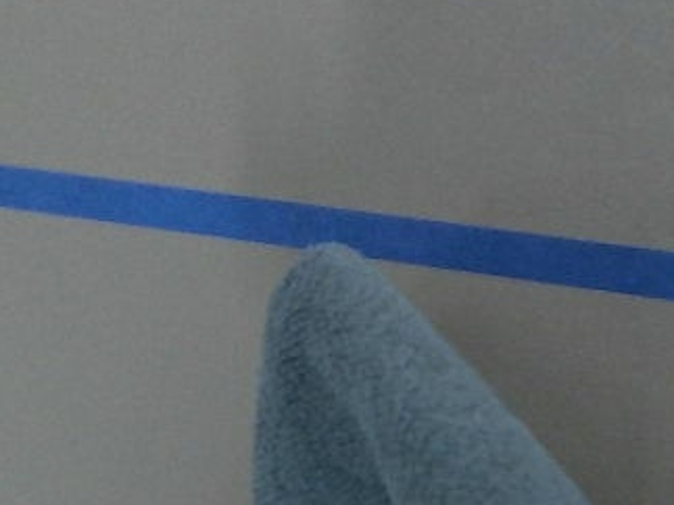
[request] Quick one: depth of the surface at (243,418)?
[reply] Approx. 22.4 centimeters
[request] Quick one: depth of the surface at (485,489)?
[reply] Approx. 13.9 centimeters
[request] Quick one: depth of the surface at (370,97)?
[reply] Approx. 20.6 centimeters
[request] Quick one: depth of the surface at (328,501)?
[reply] Approx. 17.6 centimeters
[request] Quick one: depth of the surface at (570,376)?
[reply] Approx. 19.7 centimeters
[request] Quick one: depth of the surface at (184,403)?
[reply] Approx. 22.9 centimeters
